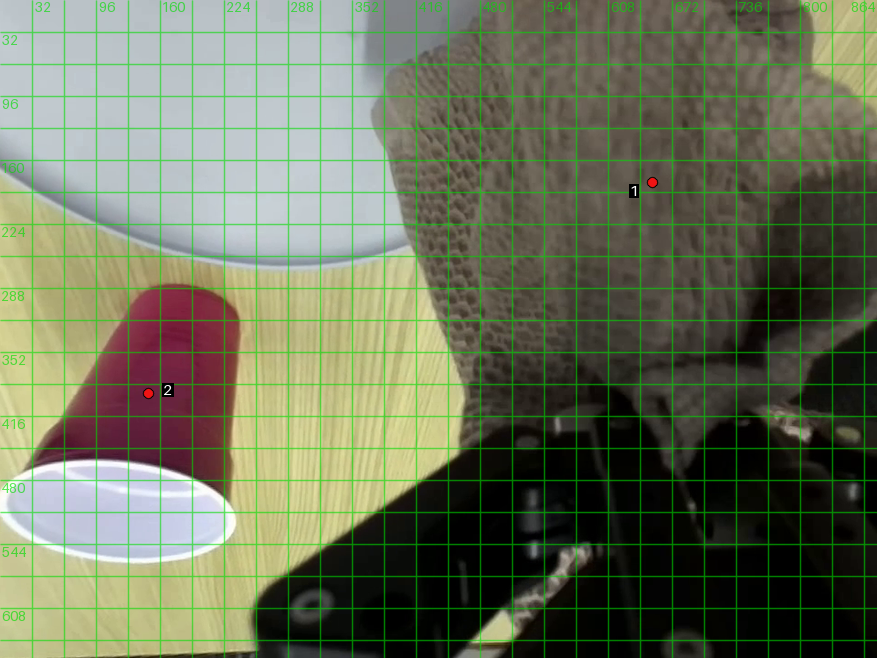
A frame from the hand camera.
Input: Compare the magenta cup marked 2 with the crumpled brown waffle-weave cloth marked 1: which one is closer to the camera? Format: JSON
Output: {"result": "crumpled brown waffle-weave cloth"}
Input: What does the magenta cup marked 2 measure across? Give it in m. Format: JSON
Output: {"result_m": 0.086}
